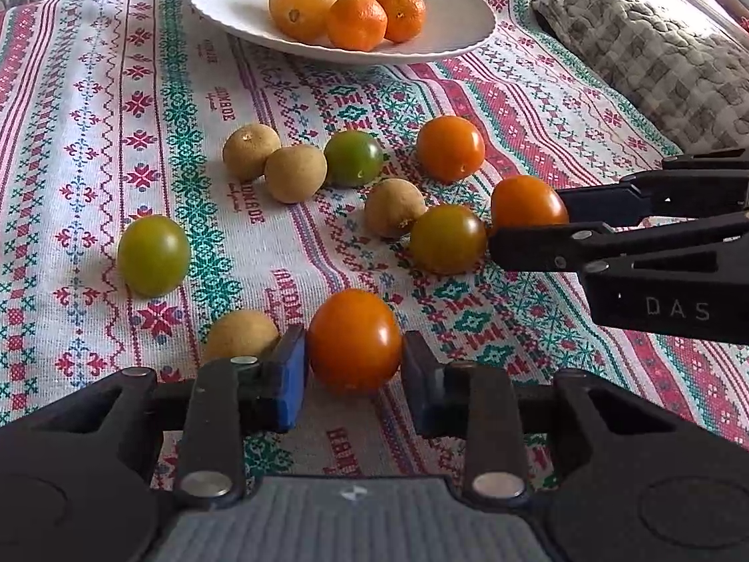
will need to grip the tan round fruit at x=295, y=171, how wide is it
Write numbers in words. Three centimetres.
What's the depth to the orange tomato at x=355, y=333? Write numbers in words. Fourteen centimetres.
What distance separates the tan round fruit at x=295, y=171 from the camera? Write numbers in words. Twenty-one centimetres.
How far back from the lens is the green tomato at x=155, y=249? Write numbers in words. Sixteen centimetres.
